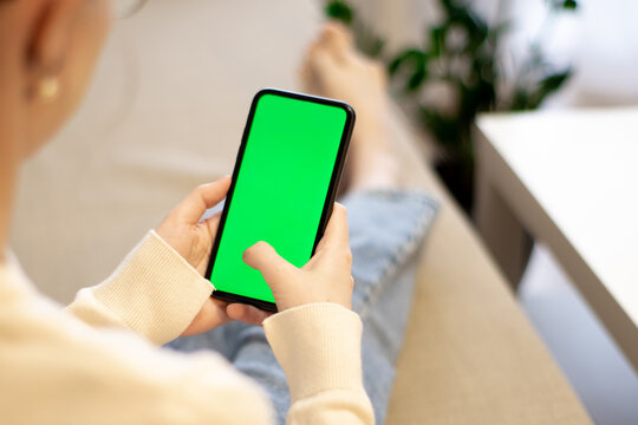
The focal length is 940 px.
What's the depth of the smartphone in this frame? No need to be exact. Around 64 cm
Need to know if the point at [247, 302] is further from the camera than the point at [92, 164]. (Y/N) N
I want to know how far the point at [158, 328] is from the camera. No need to be exact. Around 65 cm
